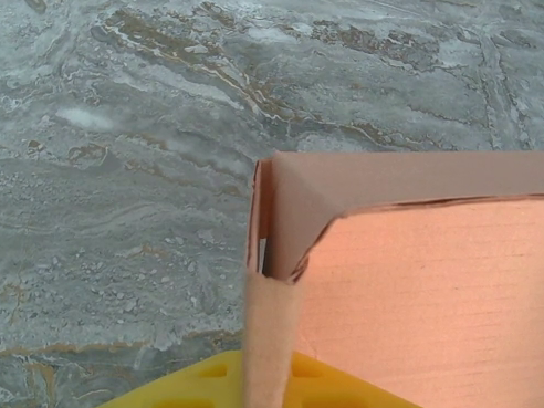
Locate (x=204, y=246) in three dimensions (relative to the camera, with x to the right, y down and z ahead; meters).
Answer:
(-0.039, 0.024, 0.247)

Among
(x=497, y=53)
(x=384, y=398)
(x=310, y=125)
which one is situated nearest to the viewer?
(x=384, y=398)

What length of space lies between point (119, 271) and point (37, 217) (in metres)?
0.054

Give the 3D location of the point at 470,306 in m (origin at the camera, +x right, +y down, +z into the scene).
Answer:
(0.048, 0.025, 0.105)

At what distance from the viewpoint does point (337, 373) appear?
0.078 m

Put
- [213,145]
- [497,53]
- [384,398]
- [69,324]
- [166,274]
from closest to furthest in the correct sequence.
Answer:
1. [384,398]
2. [69,324]
3. [166,274]
4. [213,145]
5. [497,53]

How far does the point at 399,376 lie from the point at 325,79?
26.3cm

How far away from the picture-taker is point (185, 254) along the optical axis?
241 millimetres

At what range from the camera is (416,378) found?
11.2 centimetres

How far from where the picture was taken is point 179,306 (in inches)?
8.97

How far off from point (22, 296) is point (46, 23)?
7.29 inches

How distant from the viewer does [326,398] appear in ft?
0.229

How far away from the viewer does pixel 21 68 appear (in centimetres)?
26.3

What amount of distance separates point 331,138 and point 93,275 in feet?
0.594

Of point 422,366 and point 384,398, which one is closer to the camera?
point 384,398

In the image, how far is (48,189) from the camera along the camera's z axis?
0.771ft

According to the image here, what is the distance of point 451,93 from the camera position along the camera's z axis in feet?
1.208

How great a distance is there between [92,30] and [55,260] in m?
0.165

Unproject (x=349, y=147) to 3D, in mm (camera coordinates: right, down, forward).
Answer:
(55, -40, 310)

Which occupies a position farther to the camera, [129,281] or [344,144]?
[344,144]

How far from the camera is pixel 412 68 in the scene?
0.369 meters

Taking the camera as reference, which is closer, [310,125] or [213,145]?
[213,145]

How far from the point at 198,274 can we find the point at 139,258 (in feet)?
0.109
